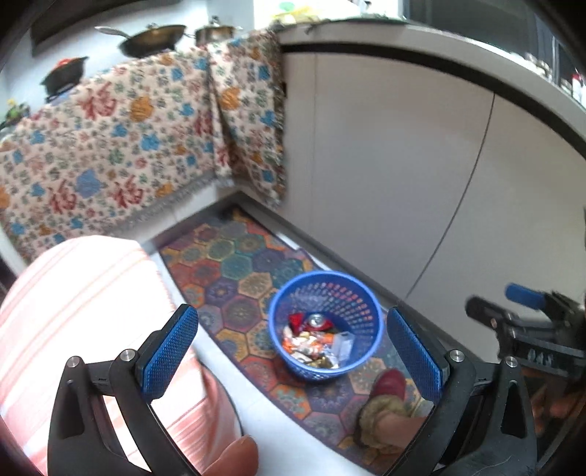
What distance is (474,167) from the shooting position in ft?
1.000

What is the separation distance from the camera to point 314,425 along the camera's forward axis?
1.498 feet

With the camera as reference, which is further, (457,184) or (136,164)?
(136,164)

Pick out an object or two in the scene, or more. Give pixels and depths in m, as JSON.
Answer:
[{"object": "round blue perforated plastic basket", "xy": [326, 326], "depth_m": 0.615}]

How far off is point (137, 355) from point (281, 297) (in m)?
0.456

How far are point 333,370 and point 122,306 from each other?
370 mm

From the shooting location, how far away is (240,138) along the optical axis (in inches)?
27.58

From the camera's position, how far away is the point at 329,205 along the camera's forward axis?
26.51 inches

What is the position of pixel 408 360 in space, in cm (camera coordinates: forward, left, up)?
(7.9, -5.0, -5.1)

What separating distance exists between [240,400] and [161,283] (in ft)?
1.480

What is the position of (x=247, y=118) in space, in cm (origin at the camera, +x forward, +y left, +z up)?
(63.7, 14.2, 40.1)

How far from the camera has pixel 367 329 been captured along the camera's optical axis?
1.612 feet

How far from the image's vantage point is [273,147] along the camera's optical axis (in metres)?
0.667

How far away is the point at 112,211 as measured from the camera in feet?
2.063

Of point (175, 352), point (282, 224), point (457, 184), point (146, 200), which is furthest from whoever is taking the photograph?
point (282, 224)

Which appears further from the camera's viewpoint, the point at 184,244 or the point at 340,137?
the point at 184,244

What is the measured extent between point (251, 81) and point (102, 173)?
0.574 meters

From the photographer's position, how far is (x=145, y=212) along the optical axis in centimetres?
74.4
